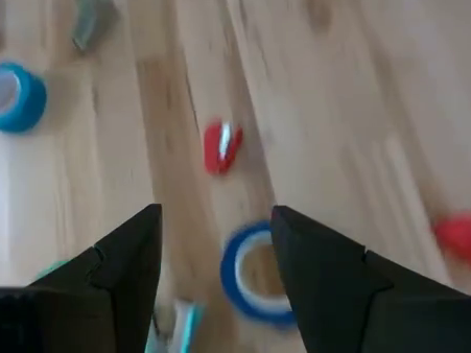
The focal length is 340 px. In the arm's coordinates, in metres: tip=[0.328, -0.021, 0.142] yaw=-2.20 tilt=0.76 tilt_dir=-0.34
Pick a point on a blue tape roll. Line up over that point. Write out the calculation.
Blue tape roll: at (267, 310)
Going straight down, the gripper lands at: (256, 265)
Offset right in the picture ≈ 0.007 m
Offset up in the picture ≈ -0.028 m
Picture right, in the arm's axes = (cos(yaw), sin(yaw)) = (cos(-2.20), sin(-2.20)) = (-0.589, -0.808)
Picture up, in the arm's axes = (-sin(yaw), cos(yaw)) = (0.808, -0.589)
Move = offset right · picture right + offset up · picture up = 0.007 · (-0.589, -0.808) + (-0.028) · (0.808, -0.589) = (-0.027, 0.011) m
Goal = tip + move = (0.328, -0.021) + (-0.027, 0.011) = (0.301, -0.010) m
Length of the move = √((-0.027)² + 0.011²) = 0.029 m
Lined up to begin with (within 0.02 m)? 0.029 ≥ 0.02, so no
